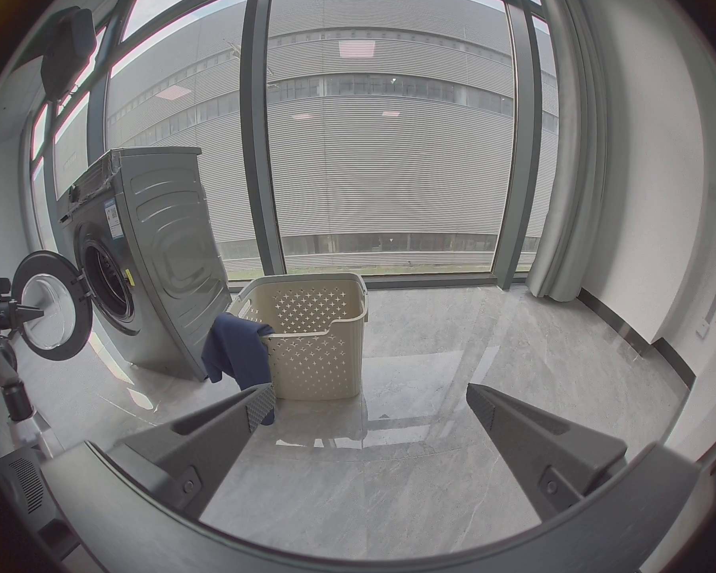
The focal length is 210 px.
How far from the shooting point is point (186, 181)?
1.827ft

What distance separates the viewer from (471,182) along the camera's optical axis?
1.03m

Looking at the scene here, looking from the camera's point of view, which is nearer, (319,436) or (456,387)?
(319,436)

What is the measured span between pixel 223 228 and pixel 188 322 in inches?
29.52

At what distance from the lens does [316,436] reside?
527mm

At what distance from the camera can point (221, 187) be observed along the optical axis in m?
1.00

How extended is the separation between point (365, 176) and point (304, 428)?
45.44 inches

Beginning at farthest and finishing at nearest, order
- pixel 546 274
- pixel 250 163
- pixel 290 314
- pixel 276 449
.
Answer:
pixel 546 274 → pixel 250 163 → pixel 290 314 → pixel 276 449

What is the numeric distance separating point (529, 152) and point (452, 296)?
3.168 feet

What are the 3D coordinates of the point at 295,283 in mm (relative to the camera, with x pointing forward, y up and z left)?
(681, 9, 211)

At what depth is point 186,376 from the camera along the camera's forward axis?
25.07 inches

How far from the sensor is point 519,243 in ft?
3.43

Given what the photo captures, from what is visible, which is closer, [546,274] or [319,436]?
[319,436]

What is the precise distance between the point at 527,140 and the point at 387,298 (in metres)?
1.24

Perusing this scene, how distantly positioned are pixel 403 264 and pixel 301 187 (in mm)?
771

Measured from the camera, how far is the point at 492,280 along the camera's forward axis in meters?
1.27

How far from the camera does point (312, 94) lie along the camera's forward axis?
2.616ft

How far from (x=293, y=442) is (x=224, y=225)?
47.82 inches

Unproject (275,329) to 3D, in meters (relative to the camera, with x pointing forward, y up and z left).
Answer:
(0.750, -0.165, 0.314)

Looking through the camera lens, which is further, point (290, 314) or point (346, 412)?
point (290, 314)

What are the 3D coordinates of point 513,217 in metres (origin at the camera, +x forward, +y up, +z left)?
(1.027, 0.421, -0.952)

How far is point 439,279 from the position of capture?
50.19 inches

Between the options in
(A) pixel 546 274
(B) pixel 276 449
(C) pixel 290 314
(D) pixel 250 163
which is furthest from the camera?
(A) pixel 546 274
